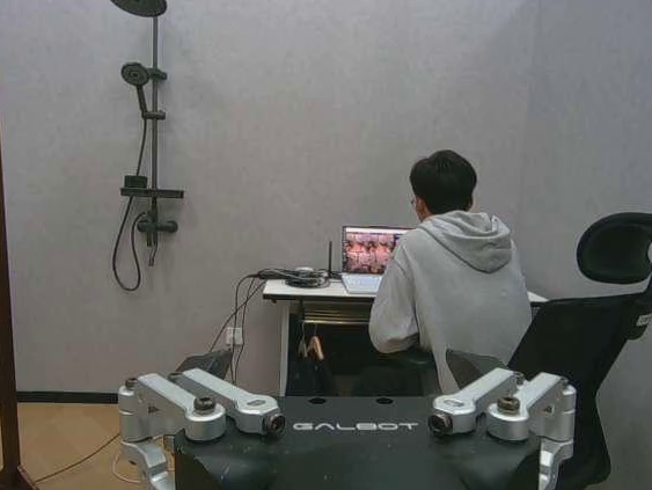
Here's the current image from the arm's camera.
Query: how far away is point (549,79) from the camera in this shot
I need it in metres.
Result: 2.105 metres
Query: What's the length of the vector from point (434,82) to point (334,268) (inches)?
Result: 41.1 inches
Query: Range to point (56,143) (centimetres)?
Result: 217.1 centimetres
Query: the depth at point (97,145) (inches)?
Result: 86.0 inches
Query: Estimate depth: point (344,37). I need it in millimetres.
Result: 2201 millimetres
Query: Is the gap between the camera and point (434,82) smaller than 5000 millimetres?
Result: Yes
